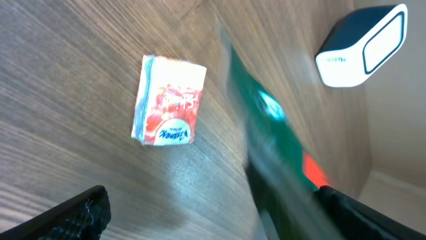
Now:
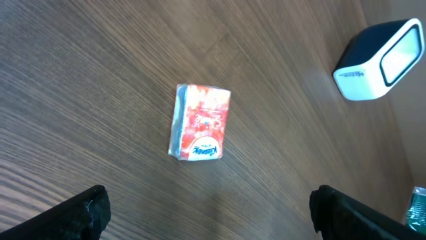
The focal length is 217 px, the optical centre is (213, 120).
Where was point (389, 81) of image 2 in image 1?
[368, 69]
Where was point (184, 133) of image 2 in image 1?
[149, 113]
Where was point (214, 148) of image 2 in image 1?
[185, 132]
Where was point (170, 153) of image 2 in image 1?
[133, 136]
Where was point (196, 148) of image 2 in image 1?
[164, 131]
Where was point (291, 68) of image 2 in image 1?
[275, 47]
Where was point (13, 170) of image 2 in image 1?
out of view
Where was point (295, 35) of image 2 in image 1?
[282, 10]
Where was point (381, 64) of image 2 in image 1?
[363, 50]
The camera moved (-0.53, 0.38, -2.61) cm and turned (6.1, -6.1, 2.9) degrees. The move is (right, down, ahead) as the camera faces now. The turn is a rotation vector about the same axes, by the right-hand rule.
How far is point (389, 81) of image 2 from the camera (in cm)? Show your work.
Match in image 1: (368, 69)
Lens distortion: small
Corrected for the turn = (368, 69) rotated by (-6.1, 6.1, -2.9) degrees = (399, 81)
Parallax in x = 399 - 389 = 10 px
Pixels from centre = 399 - 213 = 186 px
Depth = (focal length * move right - pixels from centre * move ahead) / parallax = (217 * (-0.53) - 186 * (-2.61)) / 10 = (-115.01 - (-485.46)) / 10 = 370.45 / 10 = 37.0 cm
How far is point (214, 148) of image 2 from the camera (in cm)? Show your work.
Match in image 1: (185, 132)
Lens distortion: small
Corrected for the turn = (185, 132) rotated by (-6.1, 6.1, -2.9) degrees = (209, 156)
Parallax in y = 156 - 148 = 8 px, too small to triangulate
Depth by eye: about 22.7 cm
